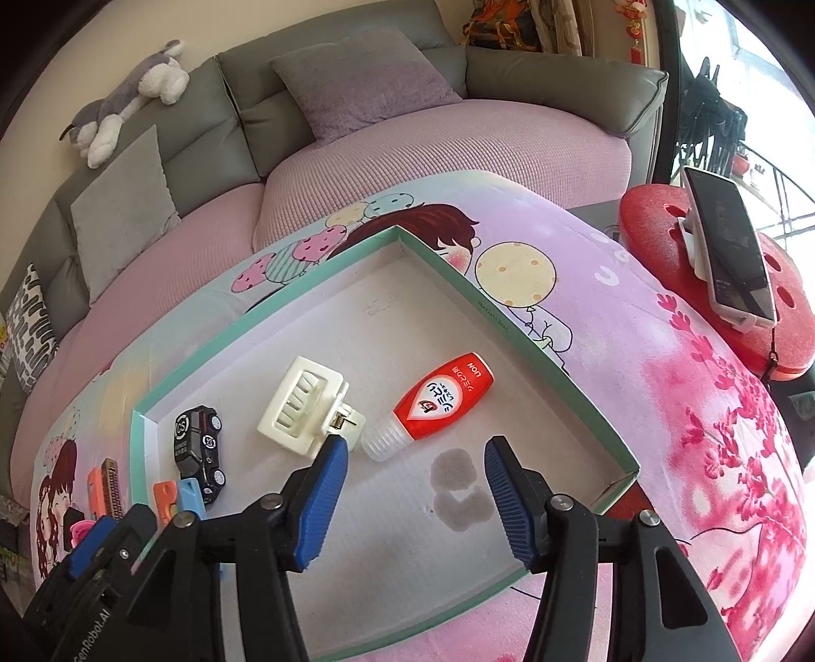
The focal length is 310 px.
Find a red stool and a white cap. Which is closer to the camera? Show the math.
Red stool: pixel (652, 208), depth ≈ 24.5 cm
White cap: pixel (388, 437), depth ≈ 15.1 cm
Depths: 15.1 < 24.5
Closer: white cap
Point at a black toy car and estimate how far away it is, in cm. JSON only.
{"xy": [196, 426], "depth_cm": 17.6}
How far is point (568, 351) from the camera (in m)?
0.168
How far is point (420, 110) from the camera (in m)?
0.618
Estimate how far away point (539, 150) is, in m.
0.427
